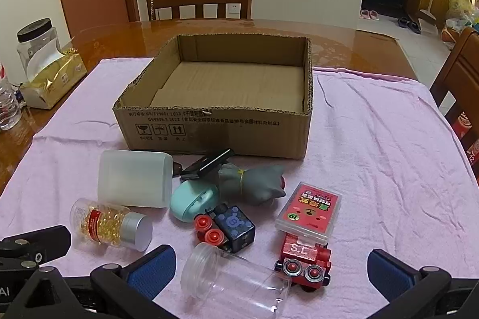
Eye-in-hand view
- sensor-to-pink cloth distance: 15.8 inches.
- physical length of the grey figurine: 2.7 inches.
- the grey figurine width, estimated: 1.5 inches.
